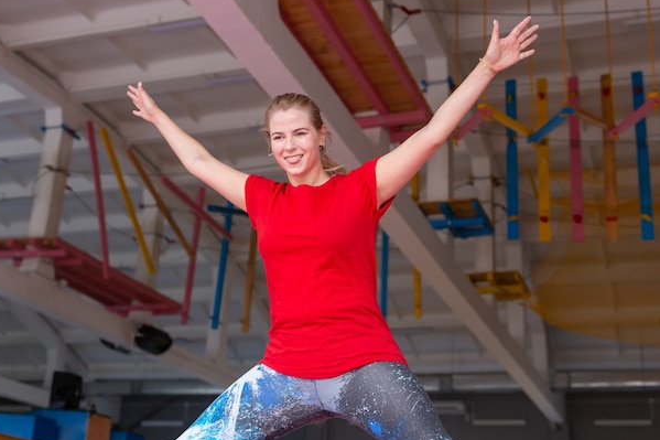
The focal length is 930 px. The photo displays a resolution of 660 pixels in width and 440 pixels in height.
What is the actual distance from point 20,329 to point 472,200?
11973 mm

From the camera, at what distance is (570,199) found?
30.7 feet

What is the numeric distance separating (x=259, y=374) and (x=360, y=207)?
0.42 m

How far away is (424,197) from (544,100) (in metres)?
3.65

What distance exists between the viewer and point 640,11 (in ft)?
28.8

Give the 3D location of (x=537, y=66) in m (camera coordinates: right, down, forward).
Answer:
(2.27, -1.68, 10.21)

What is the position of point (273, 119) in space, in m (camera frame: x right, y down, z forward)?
(-0.13, -0.23, 2.17)

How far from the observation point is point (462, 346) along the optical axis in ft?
54.4

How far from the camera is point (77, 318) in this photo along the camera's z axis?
33.1 ft

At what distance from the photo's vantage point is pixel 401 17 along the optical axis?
9.09 m

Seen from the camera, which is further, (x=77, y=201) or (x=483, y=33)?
(x=77, y=201)

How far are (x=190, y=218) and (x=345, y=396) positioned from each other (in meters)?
11.5

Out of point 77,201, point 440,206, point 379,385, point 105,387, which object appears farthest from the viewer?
point 105,387

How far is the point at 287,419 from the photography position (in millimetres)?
2005

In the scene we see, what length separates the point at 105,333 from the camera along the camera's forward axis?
10769 millimetres

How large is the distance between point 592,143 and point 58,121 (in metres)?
6.33

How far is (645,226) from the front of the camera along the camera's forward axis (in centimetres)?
846

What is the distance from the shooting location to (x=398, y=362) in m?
1.96

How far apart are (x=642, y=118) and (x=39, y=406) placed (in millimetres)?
12225

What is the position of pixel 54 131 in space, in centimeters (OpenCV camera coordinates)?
(-311, -100, 1051)

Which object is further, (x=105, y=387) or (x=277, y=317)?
(x=105, y=387)

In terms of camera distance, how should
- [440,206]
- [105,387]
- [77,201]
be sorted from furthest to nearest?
[105,387] > [77,201] > [440,206]

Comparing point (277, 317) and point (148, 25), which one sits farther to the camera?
point (148, 25)
